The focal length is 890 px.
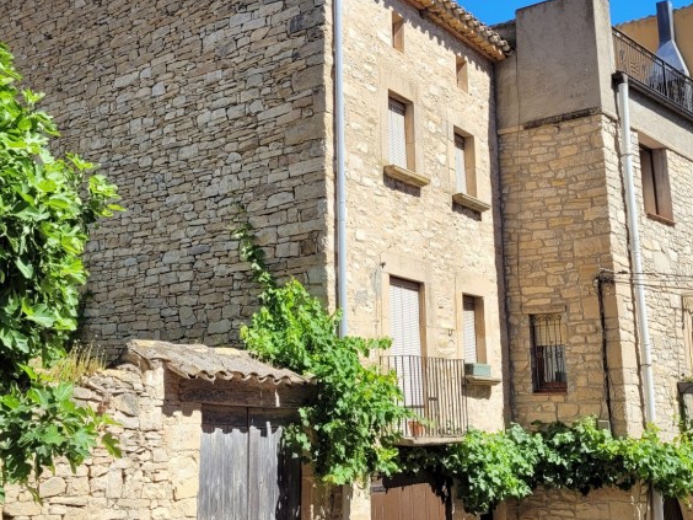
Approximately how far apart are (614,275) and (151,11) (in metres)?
7.66

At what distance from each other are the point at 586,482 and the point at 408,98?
5.82 meters

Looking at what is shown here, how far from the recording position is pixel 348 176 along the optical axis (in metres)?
10.6

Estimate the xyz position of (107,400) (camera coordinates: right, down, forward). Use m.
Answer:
(-2.02, 1.18, 7.45)

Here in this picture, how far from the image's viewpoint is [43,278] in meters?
5.55

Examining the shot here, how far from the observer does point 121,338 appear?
1184cm

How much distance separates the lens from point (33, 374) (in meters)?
5.78

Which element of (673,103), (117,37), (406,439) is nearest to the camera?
(406,439)

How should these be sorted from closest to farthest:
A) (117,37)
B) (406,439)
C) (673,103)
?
(406,439) < (117,37) < (673,103)

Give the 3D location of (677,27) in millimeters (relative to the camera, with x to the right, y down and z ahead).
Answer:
(6801, -4810, 18626)

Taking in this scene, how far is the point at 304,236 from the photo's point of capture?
10.4 m

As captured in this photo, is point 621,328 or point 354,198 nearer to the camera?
point 354,198

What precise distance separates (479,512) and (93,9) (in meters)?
8.98

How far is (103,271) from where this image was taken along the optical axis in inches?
479

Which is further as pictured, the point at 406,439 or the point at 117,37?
the point at 117,37

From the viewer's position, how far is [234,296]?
35.5 ft

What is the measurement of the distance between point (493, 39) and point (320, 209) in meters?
5.34

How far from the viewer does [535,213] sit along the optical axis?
1396 centimetres

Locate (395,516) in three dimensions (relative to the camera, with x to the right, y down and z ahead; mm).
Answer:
(562, 3066, 11010)

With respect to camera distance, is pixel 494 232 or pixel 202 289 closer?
pixel 202 289

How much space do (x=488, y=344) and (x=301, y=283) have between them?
4.00 m

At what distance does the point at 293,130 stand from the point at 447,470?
15.8 feet

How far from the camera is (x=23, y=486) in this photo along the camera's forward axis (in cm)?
632
